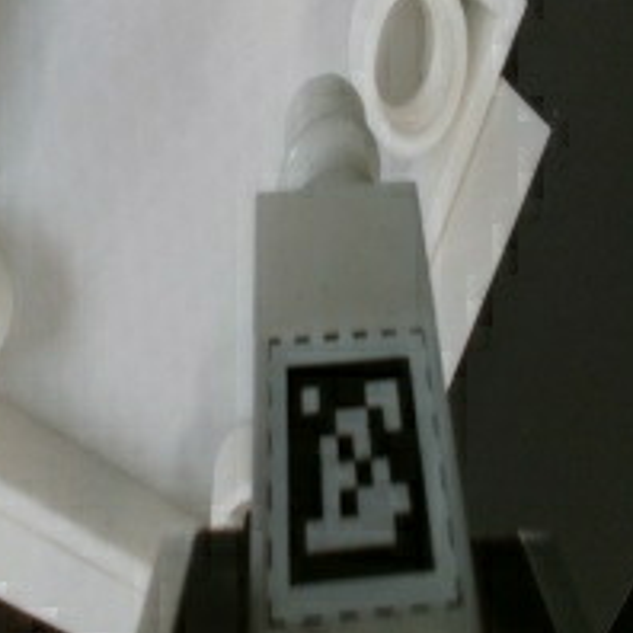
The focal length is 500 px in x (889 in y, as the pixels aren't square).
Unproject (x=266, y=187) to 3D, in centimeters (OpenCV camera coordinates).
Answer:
(-1.8, -2.7, 18.7)

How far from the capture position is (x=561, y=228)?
0.683ft

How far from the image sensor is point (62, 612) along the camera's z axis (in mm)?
190

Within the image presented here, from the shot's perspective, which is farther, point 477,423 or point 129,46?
point 477,423

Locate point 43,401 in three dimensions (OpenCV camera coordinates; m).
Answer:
(-0.105, 0.018, 0.196)

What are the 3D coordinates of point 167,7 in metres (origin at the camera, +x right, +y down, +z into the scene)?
(-0.050, -0.058, 0.169)

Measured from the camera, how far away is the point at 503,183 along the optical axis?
170mm

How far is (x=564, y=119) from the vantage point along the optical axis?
0.196 m

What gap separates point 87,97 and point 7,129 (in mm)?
27

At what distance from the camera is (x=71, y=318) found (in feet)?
0.623

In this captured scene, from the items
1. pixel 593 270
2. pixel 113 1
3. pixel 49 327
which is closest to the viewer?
pixel 113 1

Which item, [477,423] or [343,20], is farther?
[477,423]

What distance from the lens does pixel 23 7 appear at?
16.3 centimetres

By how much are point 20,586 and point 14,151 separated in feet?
0.287

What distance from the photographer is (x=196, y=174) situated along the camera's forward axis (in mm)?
183

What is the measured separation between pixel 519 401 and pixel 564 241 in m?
0.045

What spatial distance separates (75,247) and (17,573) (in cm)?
6.9

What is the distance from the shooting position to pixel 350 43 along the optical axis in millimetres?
175

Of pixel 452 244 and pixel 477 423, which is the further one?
pixel 477 423

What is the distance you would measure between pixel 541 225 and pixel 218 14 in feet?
0.445

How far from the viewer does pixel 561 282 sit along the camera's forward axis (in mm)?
215

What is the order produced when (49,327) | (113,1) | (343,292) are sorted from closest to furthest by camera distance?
(343,292), (113,1), (49,327)

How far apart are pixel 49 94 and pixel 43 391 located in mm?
65
